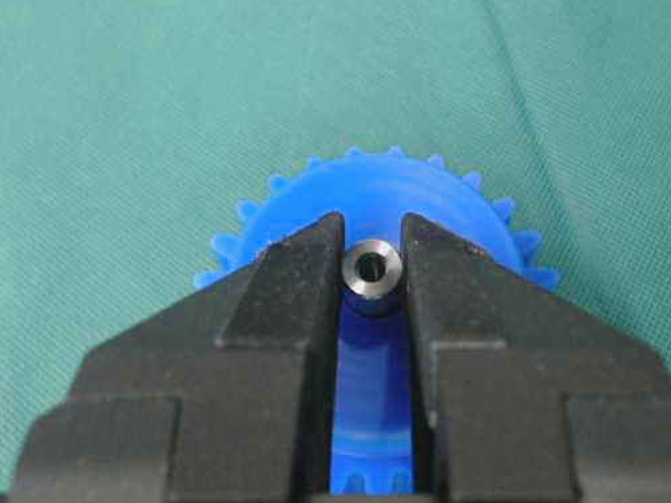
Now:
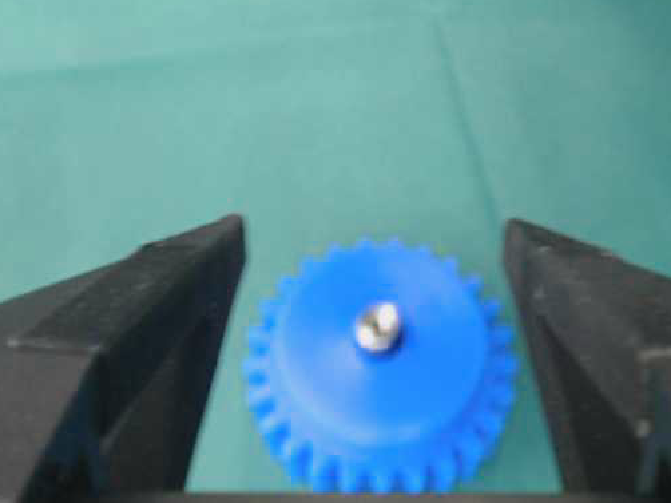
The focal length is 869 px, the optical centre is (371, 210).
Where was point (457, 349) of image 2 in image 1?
hidden
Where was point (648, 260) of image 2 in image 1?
out of view
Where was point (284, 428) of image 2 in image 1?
hidden
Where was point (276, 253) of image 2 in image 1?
[238, 166]
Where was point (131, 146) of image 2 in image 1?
[50, 28]
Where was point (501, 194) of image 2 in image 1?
[536, 85]
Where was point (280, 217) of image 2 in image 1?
[244, 118]
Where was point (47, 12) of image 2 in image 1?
out of view
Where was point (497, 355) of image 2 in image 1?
hidden
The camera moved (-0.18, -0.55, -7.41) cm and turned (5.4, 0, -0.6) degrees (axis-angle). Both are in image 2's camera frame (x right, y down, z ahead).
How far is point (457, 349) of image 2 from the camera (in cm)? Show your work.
Same point in image 1: hidden, so can't triangulate
Estimated depth ≈ 24.0 cm
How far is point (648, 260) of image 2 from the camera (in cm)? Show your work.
Same point in image 1: out of view, so can't triangulate
Estimated depth ≈ 30.3 cm
